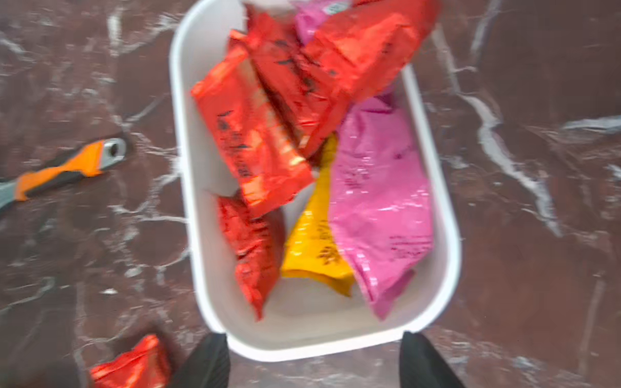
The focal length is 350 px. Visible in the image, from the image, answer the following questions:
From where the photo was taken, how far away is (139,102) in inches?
13.11

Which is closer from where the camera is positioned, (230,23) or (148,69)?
(230,23)

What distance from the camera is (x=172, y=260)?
309 mm

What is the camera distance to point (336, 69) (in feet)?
0.655

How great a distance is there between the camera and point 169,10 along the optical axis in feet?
1.106

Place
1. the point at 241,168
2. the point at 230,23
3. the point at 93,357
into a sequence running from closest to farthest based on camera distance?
the point at 241,168 < the point at 230,23 < the point at 93,357

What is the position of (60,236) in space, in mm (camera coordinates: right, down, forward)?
(-238, 36, 335)

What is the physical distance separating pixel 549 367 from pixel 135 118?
0.384 metres

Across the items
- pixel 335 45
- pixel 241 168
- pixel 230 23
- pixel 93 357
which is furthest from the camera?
pixel 93 357

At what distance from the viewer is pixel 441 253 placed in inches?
8.35

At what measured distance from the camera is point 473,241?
26.0cm

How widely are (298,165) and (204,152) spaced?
0.074 meters

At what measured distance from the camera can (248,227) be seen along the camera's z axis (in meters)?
0.244

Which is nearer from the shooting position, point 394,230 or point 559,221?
point 394,230

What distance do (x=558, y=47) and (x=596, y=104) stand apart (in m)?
0.049

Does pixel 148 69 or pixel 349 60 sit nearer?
pixel 349 60

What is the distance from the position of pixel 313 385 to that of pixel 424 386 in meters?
0.216

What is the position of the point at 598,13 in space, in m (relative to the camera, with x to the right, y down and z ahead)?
(0.222, -0.130, 0.254)

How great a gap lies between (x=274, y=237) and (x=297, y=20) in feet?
0.481

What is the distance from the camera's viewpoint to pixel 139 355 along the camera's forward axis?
291 millimetres

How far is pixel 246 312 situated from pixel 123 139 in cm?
20.5

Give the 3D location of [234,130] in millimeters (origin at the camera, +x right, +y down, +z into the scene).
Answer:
(-54, -43, 240)

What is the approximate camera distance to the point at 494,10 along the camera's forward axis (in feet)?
0.886
